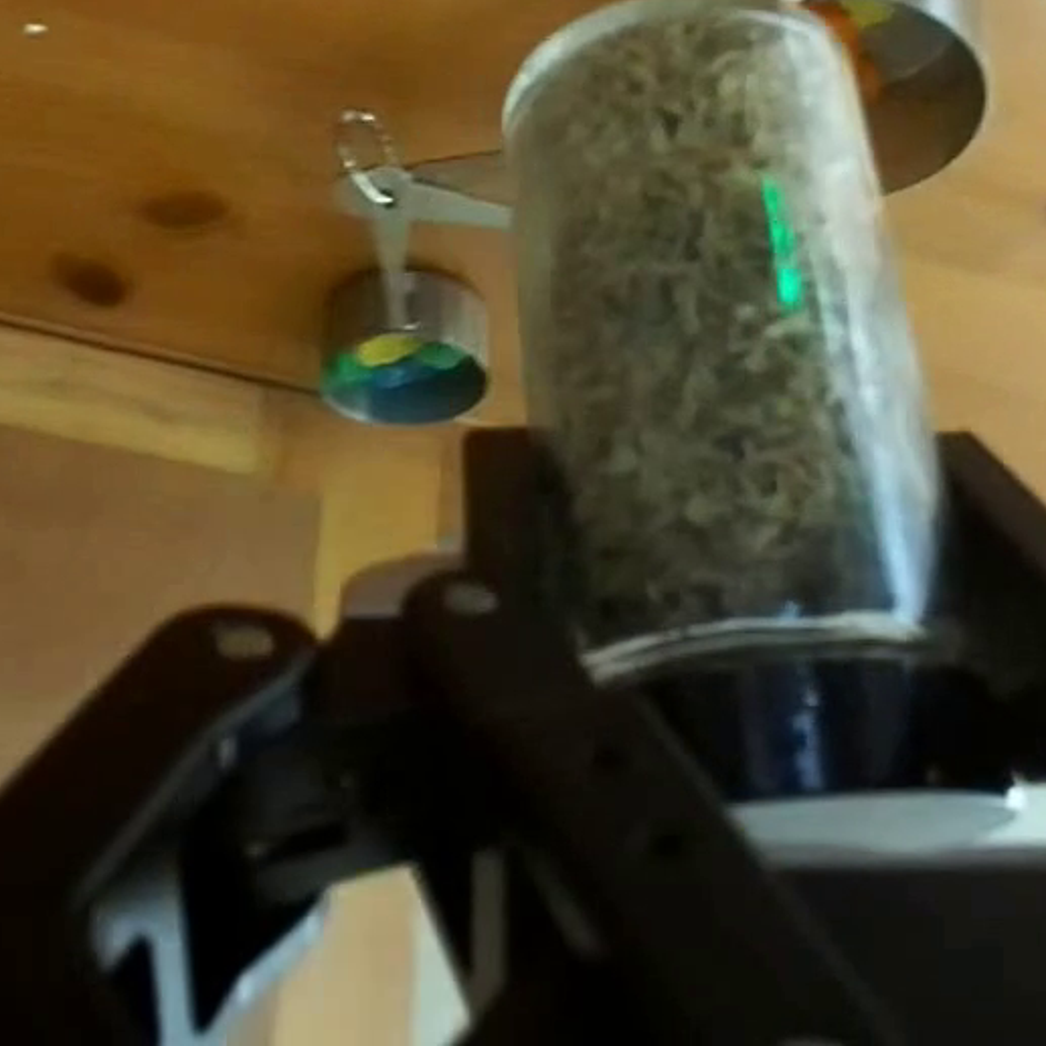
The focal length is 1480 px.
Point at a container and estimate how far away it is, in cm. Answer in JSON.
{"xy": [727, 415], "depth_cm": 14.2}
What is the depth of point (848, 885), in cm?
9.3
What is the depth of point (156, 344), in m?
0.560
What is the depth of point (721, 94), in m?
0.161
